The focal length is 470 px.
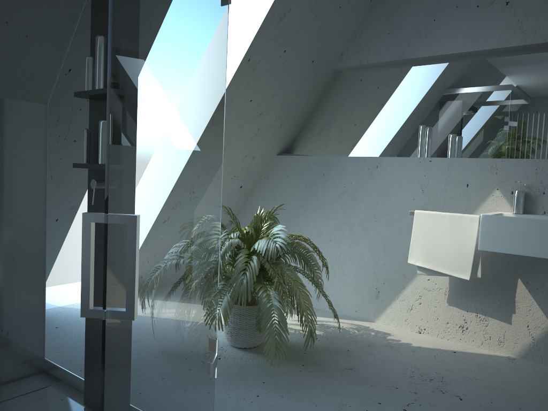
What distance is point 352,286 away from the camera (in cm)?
363

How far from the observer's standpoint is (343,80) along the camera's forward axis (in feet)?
12.4

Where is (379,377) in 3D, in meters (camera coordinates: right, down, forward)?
(0.57, 0.93, 2.55)

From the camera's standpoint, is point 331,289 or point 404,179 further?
point 331,289

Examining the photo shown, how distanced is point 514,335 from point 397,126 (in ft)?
5.27

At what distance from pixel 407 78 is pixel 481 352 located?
1.94m

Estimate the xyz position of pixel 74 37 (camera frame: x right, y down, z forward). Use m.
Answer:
(-0.93, -0.78, 2.21)

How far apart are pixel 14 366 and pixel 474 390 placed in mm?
2328

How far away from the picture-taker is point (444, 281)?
3199mm

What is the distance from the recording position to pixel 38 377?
7.88 ft

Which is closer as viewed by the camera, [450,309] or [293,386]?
[293,386]

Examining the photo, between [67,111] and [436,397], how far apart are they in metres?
2.27

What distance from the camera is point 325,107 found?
388 centimetres

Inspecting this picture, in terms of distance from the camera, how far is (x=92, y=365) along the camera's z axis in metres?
2.07

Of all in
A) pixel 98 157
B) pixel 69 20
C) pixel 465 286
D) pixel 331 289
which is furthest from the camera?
pixel 331 289

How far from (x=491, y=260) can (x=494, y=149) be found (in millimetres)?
728

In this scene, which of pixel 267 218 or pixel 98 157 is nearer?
pixel 98 157

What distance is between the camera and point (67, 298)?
230cm

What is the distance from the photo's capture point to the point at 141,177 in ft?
2.59

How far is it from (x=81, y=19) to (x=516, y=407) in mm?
2739

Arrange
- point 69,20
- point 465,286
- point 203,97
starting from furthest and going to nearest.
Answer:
1. point 465,286
2. point 69,20
3. point 203,97

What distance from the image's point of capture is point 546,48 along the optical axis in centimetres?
291

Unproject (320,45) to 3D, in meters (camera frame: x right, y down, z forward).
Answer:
(0.34, -1.15, 3.42)
